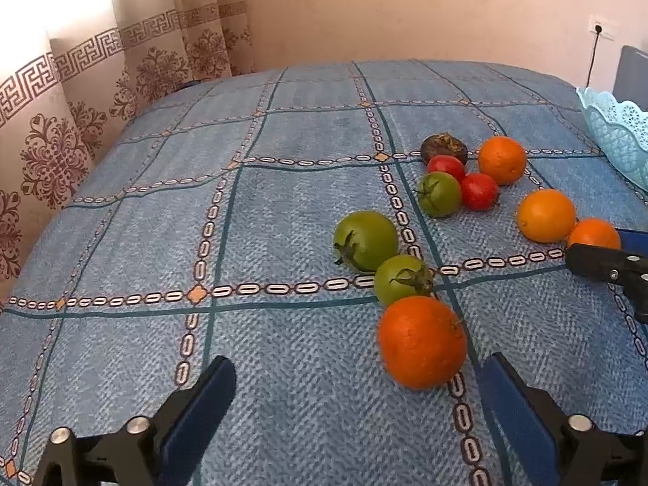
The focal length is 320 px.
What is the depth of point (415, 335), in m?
0.112
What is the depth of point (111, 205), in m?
0.226
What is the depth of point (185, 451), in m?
0.063
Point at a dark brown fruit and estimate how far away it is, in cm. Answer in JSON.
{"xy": [437, 145], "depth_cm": 23.1}
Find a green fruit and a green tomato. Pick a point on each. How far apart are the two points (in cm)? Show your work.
Green fruit: pixel (366, 240), depth ≈ 15.6 cm
Green tomato: pixel (440, 193), depth ≈ 18.8 cm
Offset in the image plane ≈ 5.7 cm
Depth offset = 18.8 − 15.6 = 3.2 cm
Total distance = √(offset in the image plane² + depth offset²) = √(5.7² + 3.2²) = 6.5 cm
